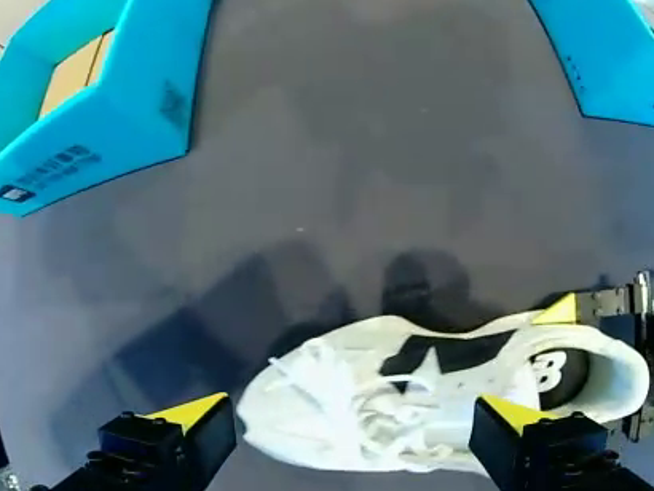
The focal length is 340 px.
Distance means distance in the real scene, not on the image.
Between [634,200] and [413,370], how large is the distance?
292mm

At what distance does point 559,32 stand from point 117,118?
0.441 m

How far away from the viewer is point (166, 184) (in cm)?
31.9

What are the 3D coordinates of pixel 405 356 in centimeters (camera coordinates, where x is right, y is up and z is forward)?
(5.0, -7.1, 20.4)

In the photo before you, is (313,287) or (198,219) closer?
(313,287)

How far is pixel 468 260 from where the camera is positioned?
0.853ft

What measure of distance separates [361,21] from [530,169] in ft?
0.769

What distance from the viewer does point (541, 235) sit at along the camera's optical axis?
0.823 ft

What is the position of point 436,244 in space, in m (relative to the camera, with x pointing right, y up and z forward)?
(0.089, 0.001, 0.266)

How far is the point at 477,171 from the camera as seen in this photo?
26.8cm

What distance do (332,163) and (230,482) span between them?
1.064 feet

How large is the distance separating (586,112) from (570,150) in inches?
2.16

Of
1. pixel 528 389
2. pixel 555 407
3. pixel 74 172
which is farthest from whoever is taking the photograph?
pixel 74 172

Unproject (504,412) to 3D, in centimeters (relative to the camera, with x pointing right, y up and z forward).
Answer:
(5.2, -4.9, 8.1)

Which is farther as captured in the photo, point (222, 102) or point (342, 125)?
point (222, 102)

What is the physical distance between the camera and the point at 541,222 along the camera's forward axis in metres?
0.252

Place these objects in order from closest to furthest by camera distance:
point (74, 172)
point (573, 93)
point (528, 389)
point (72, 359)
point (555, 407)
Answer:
point (528, 389) < point (555, 407) < point (573, 93) < point (74, 172) < point (72, 359)

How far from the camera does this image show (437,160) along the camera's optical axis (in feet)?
0.903

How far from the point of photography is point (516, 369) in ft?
0.518

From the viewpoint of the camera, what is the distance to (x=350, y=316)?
271 millimetres

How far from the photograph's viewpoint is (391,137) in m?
0.285

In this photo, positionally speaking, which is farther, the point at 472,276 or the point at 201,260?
the point at 201,260

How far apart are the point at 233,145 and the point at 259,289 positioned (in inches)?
5.54
